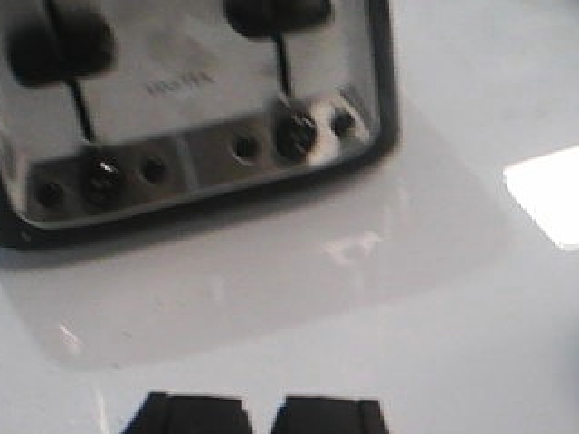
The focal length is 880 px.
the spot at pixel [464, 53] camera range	69.4 centimeters
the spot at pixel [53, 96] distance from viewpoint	46.9 centimeters
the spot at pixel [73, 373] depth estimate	44.5 centimeters
